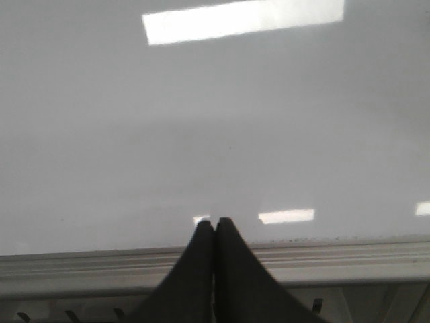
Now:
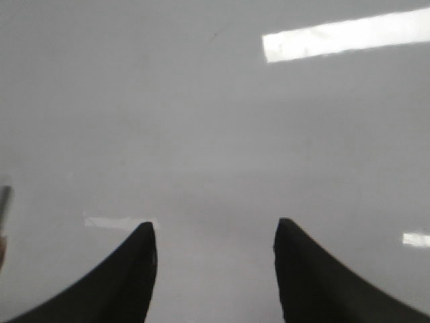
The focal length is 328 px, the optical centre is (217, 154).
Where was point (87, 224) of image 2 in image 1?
out of view
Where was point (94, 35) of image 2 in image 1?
out of view
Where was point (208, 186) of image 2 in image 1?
out of view
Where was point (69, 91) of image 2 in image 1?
out of view
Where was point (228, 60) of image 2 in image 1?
out of view
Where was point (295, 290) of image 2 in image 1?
on the gripper
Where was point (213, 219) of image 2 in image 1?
out of view
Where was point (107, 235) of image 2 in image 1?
out of view
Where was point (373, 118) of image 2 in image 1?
out of view
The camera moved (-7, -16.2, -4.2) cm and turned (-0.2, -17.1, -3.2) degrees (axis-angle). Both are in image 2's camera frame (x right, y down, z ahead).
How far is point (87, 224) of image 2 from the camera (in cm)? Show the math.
Same point in image 1: out of view, so can't triangulate
Estimated depth ≈ 27.9 cm
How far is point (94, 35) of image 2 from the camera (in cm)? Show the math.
Same point in image 1: out of view, so can't triangulate
Estimated depth ≈ 28.2 cm
